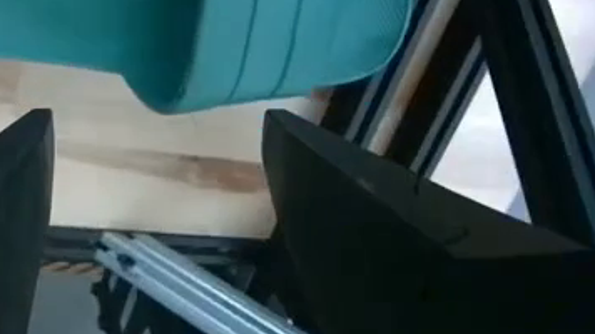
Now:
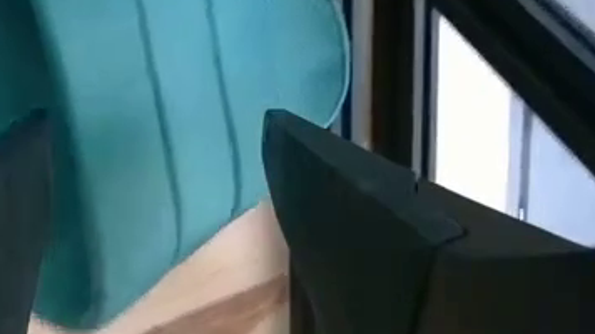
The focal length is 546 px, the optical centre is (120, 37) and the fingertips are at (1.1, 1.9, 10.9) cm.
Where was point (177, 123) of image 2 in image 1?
[259, 21]
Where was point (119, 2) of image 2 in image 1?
out of view
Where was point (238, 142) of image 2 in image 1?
[293, 51]
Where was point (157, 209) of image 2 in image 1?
[230, 62]
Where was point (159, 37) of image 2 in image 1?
out of view
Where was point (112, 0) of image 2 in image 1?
out of view
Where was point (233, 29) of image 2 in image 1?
out of view
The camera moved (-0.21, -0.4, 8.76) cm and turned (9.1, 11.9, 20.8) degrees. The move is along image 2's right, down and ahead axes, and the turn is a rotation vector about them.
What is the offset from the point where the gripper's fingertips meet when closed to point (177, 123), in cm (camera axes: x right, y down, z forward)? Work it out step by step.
Same point in image 1: (259, 21)
Lens distortion: small
Without the rotation = (259, 21) rotated by (-9.1, -11.9, -20.8) degrees = (146, 79)
Disparity in y = 79 - 123 = -44 px
Pixels from centre = 79 - 37 = 42 px
Depth = (focal length * move down - pixels from centre * move ahead) / disparity = (546 * (-0.4) - 42 * 8.76) / (-44) = (-218.4 - 367.92) / (-44) = -586.32 / (-44) = 13.3 cm
Right of the camera = (x - centre x) * depth / focal length = (177 - 120) * 13.3 / 546 = 1.4 cm
Down from the camera = (y - centre y) * depth / focal length = (123 - 37) * 13.3 / 546 = 2.1 cm
Offset = (right, down, depth) - fingertips = (1.4, 2.1, 13.3) - (1.1, 1.9, 10.9) = (0.3, 0.2, 2.4) cm
Between the fingers? no
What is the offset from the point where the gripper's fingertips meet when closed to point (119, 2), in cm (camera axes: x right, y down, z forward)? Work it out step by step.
Same point in image 1: out of view, so can't triangulate
Depth: about 11.4 cm
Right of the camera = (x - centre x) * depth / focal length = (119 - 120) * 11.4 / 546 = 0.0 cm
Down from the camera = (y - centre y) * depth / focal length = (2 - 37) * 11.4 / 546 = -0.7 cm
Offset = (right, down, depth) - fingertips = (0.0, -0.7, 11.4) - (1.1, 1.9, 10.9) = (-1.1, -2.6, 0.5) cm
Between the fingers? no
